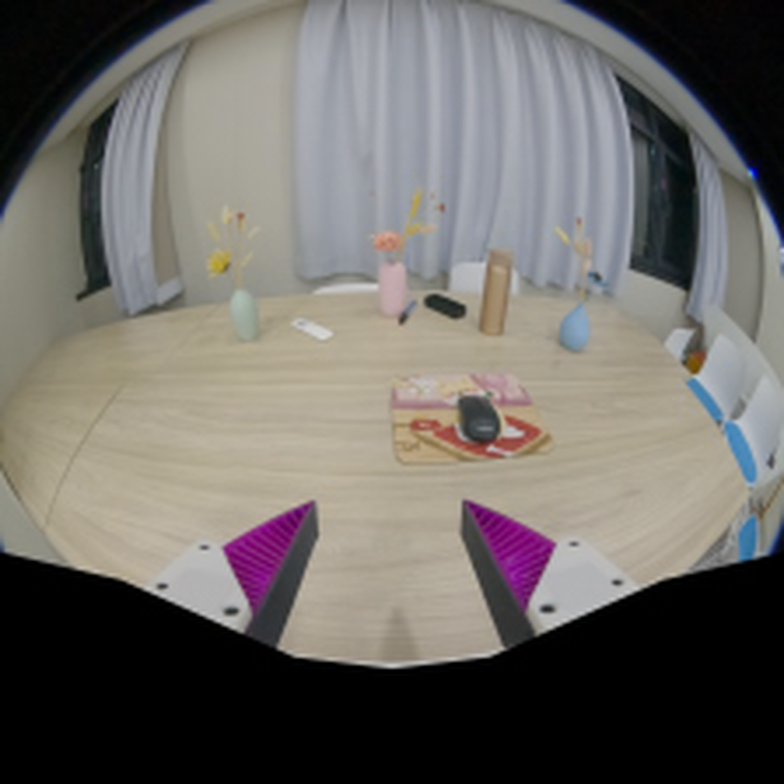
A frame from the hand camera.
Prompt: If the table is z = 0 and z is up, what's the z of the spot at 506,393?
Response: 0.0 cm

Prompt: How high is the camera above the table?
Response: 34.3 cm

